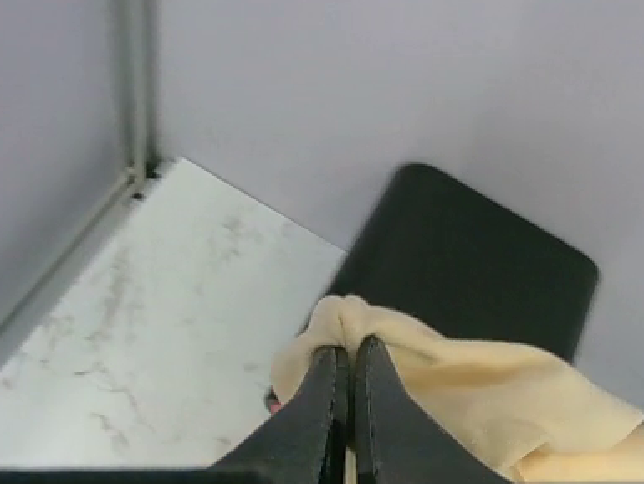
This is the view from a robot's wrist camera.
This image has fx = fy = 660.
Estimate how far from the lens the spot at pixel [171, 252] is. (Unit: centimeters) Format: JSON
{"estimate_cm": 64.7}
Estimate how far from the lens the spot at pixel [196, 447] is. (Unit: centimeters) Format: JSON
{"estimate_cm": 56.5}
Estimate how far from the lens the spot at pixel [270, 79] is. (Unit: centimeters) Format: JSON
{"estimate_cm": 54.6}
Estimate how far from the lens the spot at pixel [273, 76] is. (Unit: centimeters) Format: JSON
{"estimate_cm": 54.0}
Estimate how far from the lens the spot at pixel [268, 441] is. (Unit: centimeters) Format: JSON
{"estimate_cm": 8.8}
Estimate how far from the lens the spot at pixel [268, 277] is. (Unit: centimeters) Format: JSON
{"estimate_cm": 65.6}
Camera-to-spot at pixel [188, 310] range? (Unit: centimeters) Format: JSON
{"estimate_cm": 62.2}
